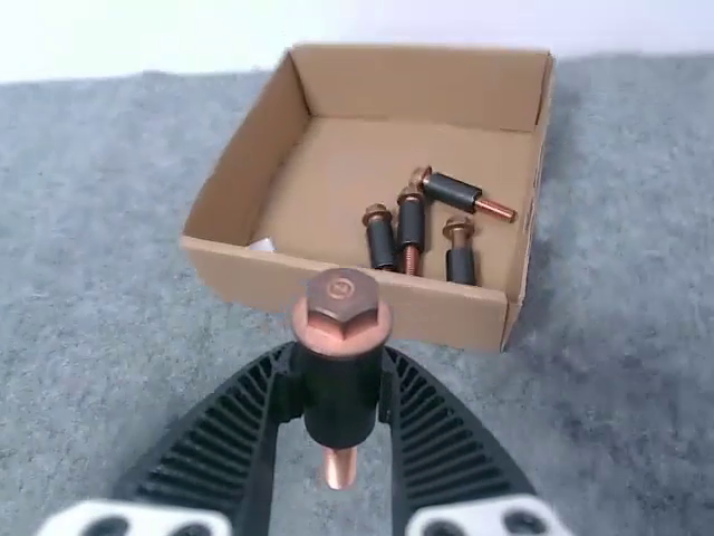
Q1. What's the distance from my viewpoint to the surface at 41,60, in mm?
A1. ~510 millimeters.

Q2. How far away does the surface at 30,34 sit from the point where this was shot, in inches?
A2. ~19.1 inches.

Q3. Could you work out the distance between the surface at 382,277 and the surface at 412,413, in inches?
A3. ~6.0 inches.

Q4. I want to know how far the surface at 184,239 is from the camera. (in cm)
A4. ~28.5 centimeters.

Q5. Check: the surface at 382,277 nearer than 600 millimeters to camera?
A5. Yes.

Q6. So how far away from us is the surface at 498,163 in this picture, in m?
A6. ~0.366 meters.

